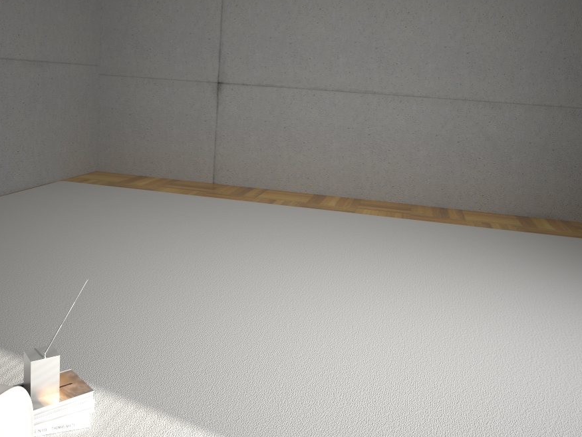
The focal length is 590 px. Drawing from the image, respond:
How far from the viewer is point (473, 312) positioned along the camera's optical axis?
3.22m

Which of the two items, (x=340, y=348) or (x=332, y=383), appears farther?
(x=340, y=348)

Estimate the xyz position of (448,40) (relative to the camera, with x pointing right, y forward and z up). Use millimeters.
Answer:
(1537, 5583, 1729)

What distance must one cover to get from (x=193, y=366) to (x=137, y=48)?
4.70 meters

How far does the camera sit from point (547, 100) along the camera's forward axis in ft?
18.1

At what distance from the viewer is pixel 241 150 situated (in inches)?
246

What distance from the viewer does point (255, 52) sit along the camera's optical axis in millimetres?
6002

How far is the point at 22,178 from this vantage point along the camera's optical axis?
5420mm

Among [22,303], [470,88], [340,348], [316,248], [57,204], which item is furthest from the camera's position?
[470,88]

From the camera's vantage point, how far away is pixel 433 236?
187 inches

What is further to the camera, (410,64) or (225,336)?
(410,64)

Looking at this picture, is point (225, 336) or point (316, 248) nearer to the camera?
point (225, 336)

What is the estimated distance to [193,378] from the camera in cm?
235

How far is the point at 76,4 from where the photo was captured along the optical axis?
19.1 ft

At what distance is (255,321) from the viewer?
2.91 metres

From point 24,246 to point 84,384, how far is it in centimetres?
203

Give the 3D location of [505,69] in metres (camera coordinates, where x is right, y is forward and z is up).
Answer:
(2.07, 5.54, 1.43)

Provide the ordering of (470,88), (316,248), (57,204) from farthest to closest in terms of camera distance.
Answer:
1. (470,88)
2. (57,204)
3. (316,248)

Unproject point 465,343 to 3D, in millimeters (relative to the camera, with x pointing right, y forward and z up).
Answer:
(817, 2832, -580)

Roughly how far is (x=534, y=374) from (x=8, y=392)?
83.8 inches

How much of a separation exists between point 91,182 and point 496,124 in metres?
4.09

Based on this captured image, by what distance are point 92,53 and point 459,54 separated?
3.86 meters

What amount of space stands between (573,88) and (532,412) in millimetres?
4113
